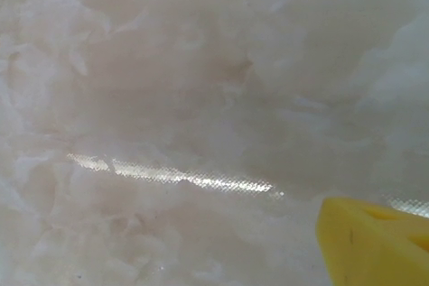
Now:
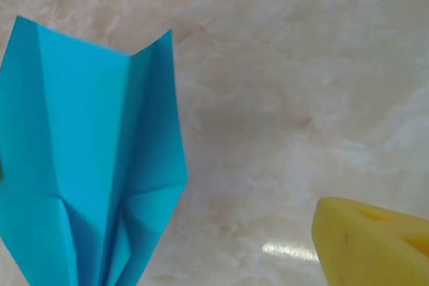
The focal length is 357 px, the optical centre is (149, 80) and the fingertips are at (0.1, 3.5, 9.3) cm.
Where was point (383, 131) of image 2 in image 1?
[352, 85]
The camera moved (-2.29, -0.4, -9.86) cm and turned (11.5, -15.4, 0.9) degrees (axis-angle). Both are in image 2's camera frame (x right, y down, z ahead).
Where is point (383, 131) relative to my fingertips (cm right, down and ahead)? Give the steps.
Same point in image 1: (352, 85)
Lens distortion: small
With the camera's turn undone = (352, 85) rotated by (-11.5, 15.4, -0.9) degrees = (515, 163)
Disparity in x = 515 − 383 = 132 px
Pixels from centre = 515 − 149 = 366 px
Depth = (focal length × move right − pixels from centre × move ahead) ÷ disparity = (357 × (-2.29) − 366 × (-9.86)) ÷ 132 = (-817.53 − (-3608.76)) ÷ 132 = 2791.23 ÷ 132 = 21.1 cm
Right of the camera ≈ 14.0 cm
Down from the camera ≈ 3.0 cm
Offset = (right, down, depth) − fingertips = (14.0, 3.0, 21.1) − (0.1, 3.5, 9.3) = (13.9, -0.5, 11.8) cm
Between the fingers? no
